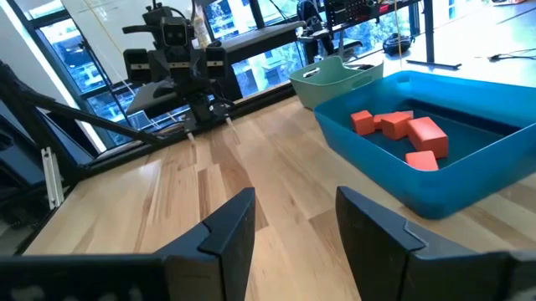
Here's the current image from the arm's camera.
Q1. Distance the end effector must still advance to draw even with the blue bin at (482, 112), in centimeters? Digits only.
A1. 26.3

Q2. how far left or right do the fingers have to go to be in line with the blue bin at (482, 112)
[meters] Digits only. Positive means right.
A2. +0.271

